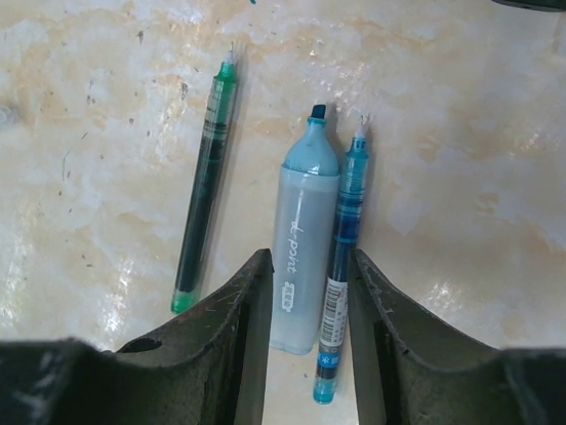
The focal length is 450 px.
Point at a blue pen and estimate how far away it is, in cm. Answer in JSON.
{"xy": [350, 199], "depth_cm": 16.7}
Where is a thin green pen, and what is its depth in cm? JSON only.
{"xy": [220, 103], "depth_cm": 17.6}
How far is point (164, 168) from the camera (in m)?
0.200
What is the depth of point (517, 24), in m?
0.144
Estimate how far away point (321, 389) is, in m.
0.192
